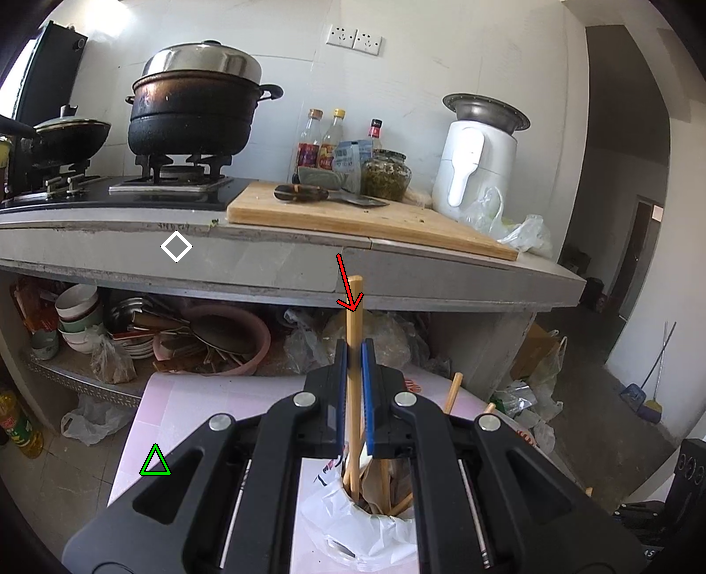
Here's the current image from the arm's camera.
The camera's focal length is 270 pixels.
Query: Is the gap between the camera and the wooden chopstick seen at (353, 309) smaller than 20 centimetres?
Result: Yes.
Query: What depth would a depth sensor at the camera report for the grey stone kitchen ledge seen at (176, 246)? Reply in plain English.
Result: 25.3 centimetres, roughly.
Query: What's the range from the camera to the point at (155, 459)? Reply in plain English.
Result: 24.1 centimetres or so.
